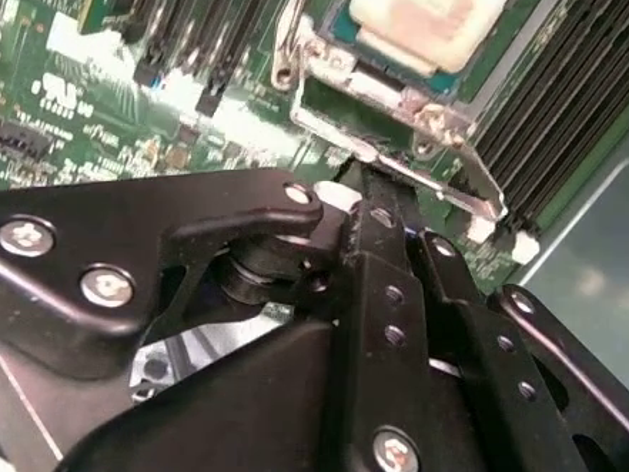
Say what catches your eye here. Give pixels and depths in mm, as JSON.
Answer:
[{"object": "metal cpu cover", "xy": [382, 90], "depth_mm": 186}]

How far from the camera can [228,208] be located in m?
0.099

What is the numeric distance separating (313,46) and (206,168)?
61 mm

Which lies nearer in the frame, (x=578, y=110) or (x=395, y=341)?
(x=395, y=341)

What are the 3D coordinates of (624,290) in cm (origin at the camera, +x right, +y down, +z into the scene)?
(9.9, 1.7, 17.7)

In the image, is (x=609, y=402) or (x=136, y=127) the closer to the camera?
(x=609, y=402)

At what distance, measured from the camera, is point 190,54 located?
179 mm

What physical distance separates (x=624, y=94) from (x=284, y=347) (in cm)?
17.1

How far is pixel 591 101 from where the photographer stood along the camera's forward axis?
0.191m

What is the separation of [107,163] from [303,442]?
0.165m

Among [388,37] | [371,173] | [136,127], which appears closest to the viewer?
[371,173]

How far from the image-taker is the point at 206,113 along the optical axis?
0.177m

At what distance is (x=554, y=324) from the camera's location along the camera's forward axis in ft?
0.385

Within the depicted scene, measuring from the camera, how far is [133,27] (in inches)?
6.81

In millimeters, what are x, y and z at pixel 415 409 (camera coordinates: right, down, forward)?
(13, 21, 70)

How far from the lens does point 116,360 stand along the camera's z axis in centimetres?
6.9

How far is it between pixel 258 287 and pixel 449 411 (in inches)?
1.71

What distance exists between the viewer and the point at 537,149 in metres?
0.202
